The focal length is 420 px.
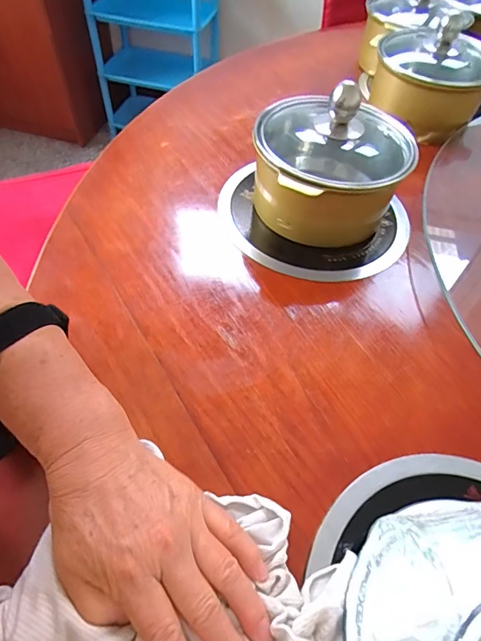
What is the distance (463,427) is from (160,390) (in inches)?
9.71

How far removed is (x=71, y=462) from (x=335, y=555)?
0.592 ft

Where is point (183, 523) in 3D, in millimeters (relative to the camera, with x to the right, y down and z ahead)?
(-33, 117, 241)

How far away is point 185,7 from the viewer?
1646 mm

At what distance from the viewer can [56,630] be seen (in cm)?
21.7

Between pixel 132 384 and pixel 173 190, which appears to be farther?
pixel 173 190

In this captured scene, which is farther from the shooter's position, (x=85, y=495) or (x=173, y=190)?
(x=173, y=190)

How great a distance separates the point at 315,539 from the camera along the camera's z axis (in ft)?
0.93

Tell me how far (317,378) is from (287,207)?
0.593ft

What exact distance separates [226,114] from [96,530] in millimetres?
579

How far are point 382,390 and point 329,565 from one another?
0.14m

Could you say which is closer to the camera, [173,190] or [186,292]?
[186,292]

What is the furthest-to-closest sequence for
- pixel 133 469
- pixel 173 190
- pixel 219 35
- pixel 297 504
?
pixel 219 35, pixel 173 190, pixel 297 504, pixel 133 469

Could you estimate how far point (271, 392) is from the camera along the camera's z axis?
0.35 m

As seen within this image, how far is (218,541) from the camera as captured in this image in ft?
0.81

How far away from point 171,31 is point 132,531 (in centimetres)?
193.7

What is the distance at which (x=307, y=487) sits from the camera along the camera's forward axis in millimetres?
303

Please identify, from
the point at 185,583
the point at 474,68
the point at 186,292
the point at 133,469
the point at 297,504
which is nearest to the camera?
the point at 185,583

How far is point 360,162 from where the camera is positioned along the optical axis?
19.74 inches

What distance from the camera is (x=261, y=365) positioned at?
1.188 ft

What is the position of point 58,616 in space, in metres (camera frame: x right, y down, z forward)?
(-0.096, 0.156, 0.220)

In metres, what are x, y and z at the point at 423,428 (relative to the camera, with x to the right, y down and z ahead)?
(0.147, 0.087, 0.335)

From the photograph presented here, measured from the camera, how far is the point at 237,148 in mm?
553
